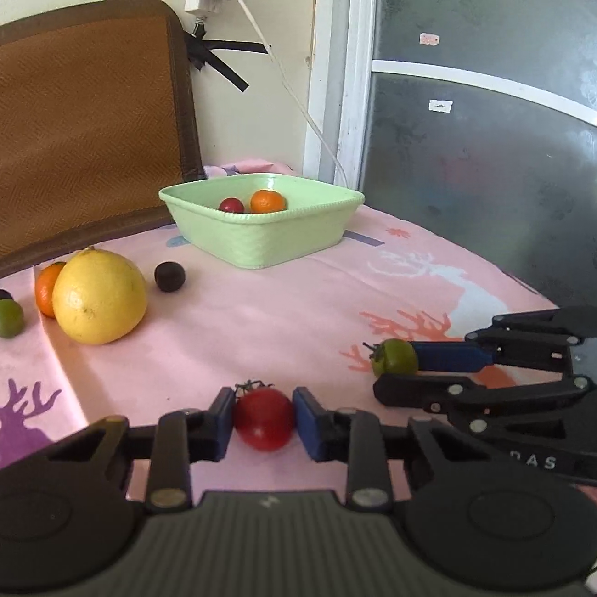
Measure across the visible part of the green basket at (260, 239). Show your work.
Actual size ≈ 18.3 cm
Edges: (178, 229), (357, 209)
Apparent size = √((357 - 178)² + (229 - 209)²) = 180 px
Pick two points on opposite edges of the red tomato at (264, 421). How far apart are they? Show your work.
Actual size ≈ 2.9 cm
Edges: (254, 387), (274, 451)
Apparent size = √((274 - 254)² + (451 - 387)²) = 67 px
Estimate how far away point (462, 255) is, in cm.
36.1
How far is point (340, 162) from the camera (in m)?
0.58
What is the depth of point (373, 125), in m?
0.51
